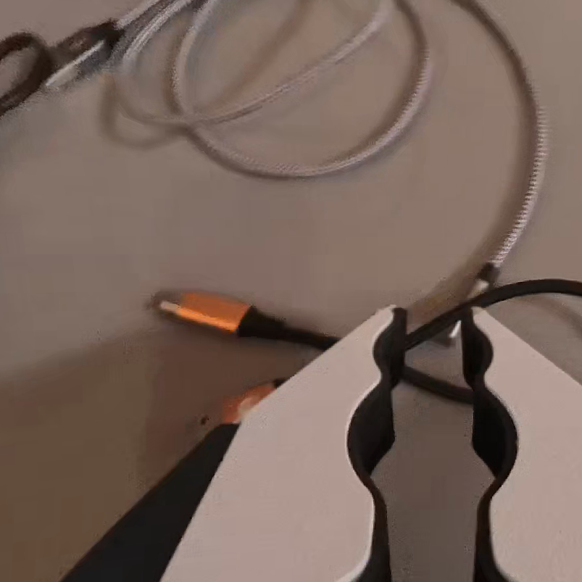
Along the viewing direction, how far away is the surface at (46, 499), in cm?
It's 19 cm away.
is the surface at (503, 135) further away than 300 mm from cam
No.
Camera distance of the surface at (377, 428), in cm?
Approximately 10 cm.
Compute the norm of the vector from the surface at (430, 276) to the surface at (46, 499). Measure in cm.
I get 13 cm.
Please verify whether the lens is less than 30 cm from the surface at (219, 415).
Yes.
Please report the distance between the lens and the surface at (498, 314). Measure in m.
I'd estimate 0.18 m.
